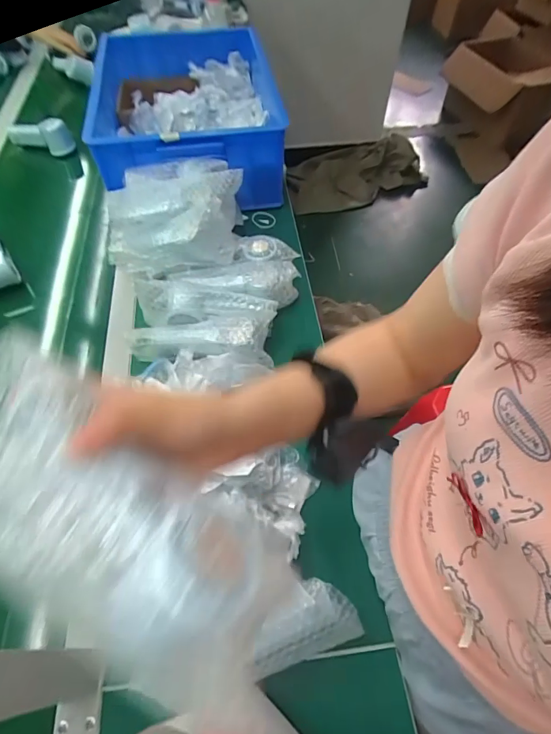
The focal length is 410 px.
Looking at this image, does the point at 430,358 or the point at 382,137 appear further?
the point at 382,137

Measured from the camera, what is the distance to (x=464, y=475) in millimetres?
223

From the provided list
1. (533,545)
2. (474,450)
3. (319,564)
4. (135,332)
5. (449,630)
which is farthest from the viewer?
(135,332)

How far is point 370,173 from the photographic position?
218.8 centimetres

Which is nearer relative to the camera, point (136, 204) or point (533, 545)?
point (533, 545)

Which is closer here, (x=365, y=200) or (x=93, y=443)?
(x=93, y=443)

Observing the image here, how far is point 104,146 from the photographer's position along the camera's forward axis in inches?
25.67

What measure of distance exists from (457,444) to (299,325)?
0.541 m

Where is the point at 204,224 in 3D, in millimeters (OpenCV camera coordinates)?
(-102, -207, 588)

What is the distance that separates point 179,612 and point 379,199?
2.333 m

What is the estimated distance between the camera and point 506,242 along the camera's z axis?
0.202 m

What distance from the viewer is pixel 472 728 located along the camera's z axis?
0.326 metres

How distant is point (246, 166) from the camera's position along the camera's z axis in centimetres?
76.8

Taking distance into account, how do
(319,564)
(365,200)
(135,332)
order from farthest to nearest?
(365,200), (135,332), (319,564)

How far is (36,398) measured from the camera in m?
0.203

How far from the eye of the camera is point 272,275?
2.044 feet

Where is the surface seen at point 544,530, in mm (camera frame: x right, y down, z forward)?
(117, 71, 177)

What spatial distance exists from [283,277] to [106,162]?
1.173 feet

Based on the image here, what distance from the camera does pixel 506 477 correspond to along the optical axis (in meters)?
0.198

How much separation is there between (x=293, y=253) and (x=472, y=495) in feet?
1.718

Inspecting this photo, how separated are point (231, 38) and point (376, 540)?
0.997 meters

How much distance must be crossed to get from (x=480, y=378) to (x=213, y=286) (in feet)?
1.542

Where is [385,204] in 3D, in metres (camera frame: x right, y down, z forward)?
(0.593, -0.872, 2.181)
